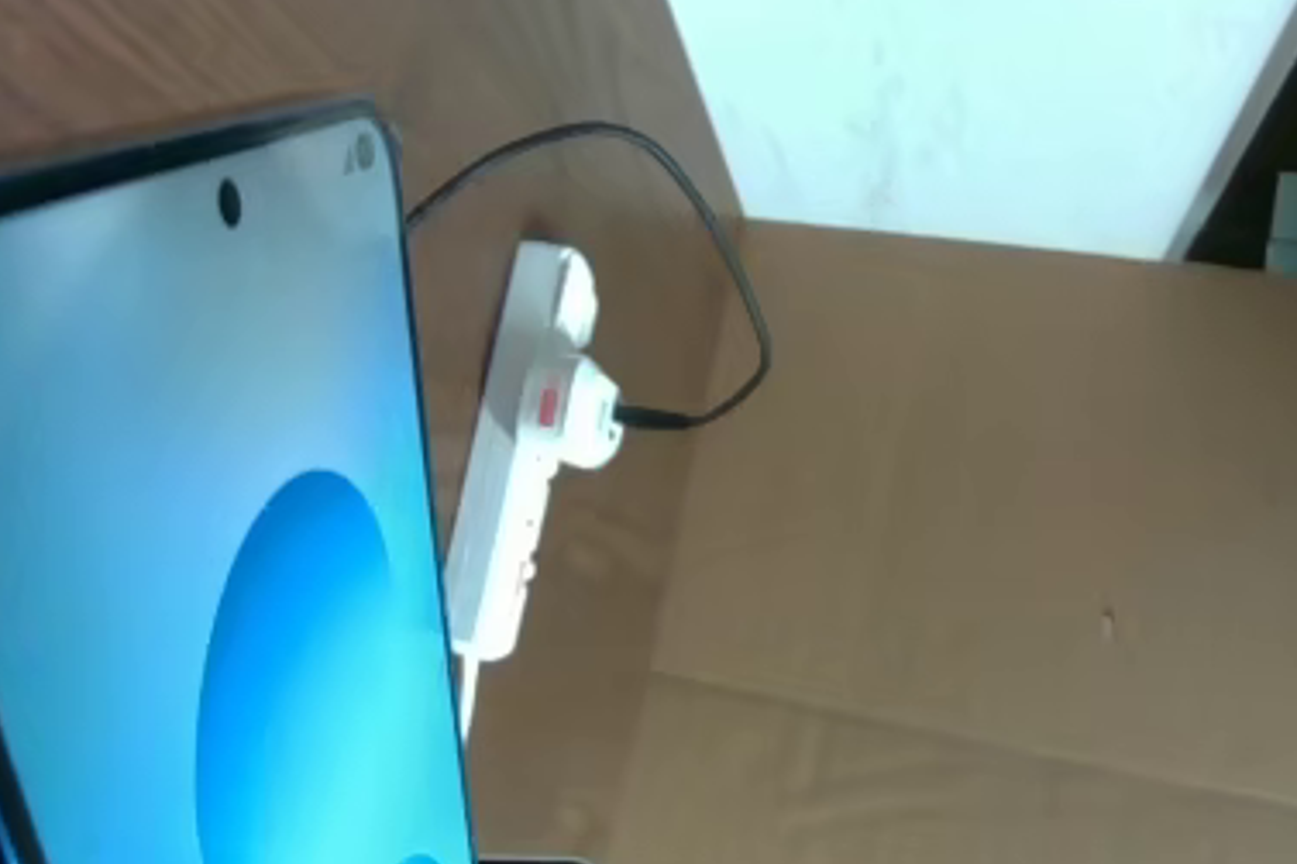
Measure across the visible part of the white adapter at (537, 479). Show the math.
Actual size ≈ 20.6 cm
Edge pixels: (497, 658), (586, 262)
Size in the image = √((586 − 497)² + (658 − 262)²) = 406 px
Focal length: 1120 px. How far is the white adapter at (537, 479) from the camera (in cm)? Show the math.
Distance from the camera = focal length × actual size ÷ size in the image = 1120 × 20.6 ÷ 406 = 56.8 cm
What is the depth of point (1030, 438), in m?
0.936
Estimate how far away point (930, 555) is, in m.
0.944
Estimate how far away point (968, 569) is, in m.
0.936
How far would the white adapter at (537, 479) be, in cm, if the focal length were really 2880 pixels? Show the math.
Distance from the camera = focal length × actual size ÷ size in the image = 2880 × 20.6 ÷ 406 = 146.1 cm
